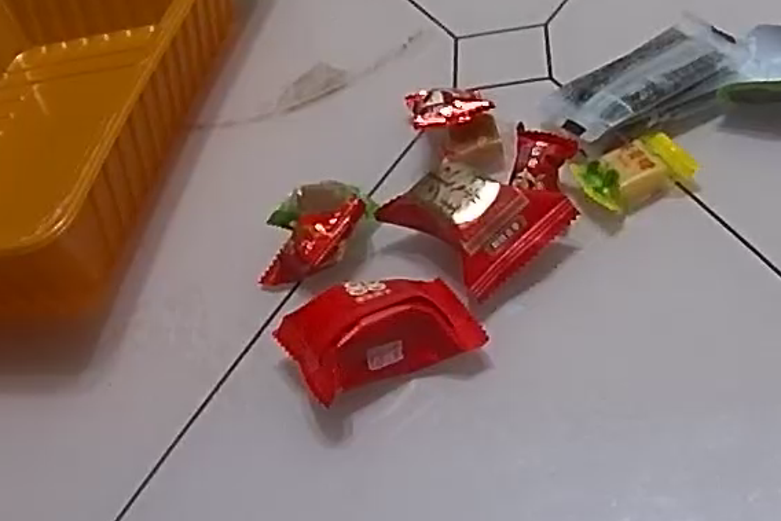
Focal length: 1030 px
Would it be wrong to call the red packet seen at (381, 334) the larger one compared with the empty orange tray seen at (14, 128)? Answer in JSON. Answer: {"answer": "yes"}
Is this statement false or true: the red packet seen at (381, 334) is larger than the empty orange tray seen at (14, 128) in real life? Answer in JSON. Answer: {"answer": "false"}
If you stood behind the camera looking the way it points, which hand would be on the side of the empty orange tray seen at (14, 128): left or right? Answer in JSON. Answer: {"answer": "left"}
